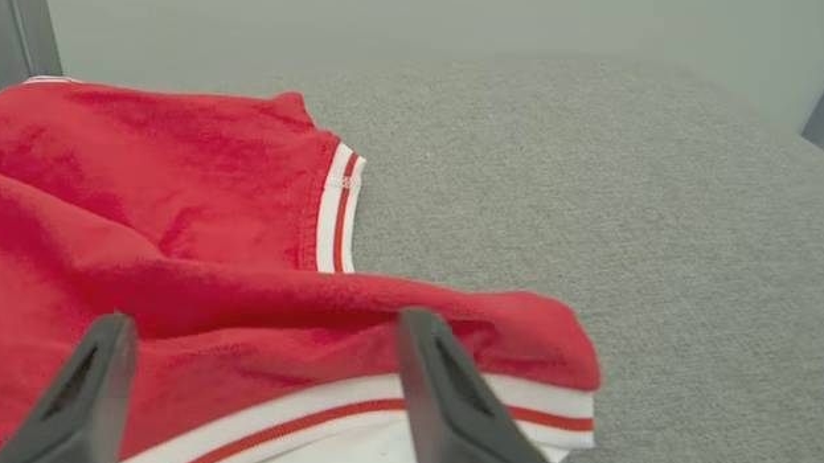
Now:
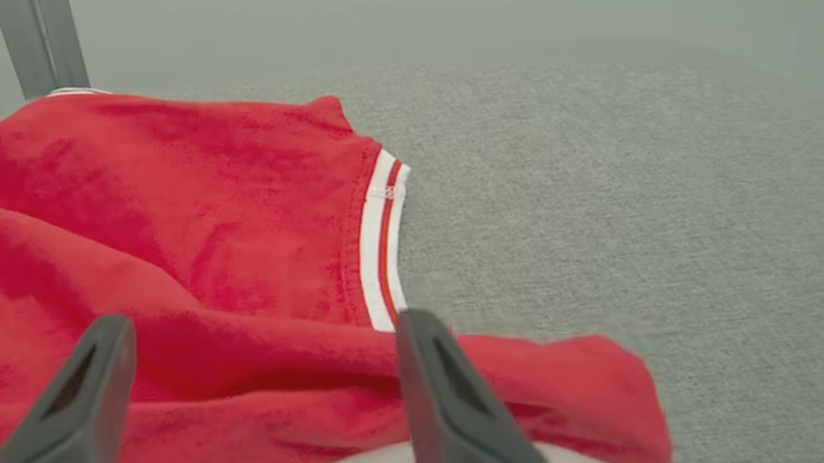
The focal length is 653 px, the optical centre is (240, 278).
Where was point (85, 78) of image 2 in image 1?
[58, 65]
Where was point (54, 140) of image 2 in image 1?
[29, 124]
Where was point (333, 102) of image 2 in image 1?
[296, 98]
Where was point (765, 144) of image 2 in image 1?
[699, 146]
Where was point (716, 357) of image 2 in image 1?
[639, 336]
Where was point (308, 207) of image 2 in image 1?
[270, 194]
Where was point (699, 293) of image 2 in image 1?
[627, 278]
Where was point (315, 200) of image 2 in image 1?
[276, 187]
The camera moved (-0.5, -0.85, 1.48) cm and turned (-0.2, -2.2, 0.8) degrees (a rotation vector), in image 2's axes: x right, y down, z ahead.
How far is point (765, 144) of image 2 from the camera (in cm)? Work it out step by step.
In image 1: (699, 146)
Lens distortion: too large to triangulate
Depth ~ 31.5 cm
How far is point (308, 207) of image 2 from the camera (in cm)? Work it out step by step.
In image 1: (270, 194)
Lens distortion: small
Corrected for the turn = (270, 194) rotated by (0.2, 2.2, -0.8) degrees = (294, 191)
Shift in y = 191 - 207 = -16 px
Pixels from centre = 191 - 278 = -87 px
Depth = (focal length * move down - pixels from centre * move ahead) / shift = (653 * (-0.85) - (-87) * 1.48) / (-16) = (-555.05 - (-128.76)) / (-16) = -426.29 / (-16) = 26.6 cm
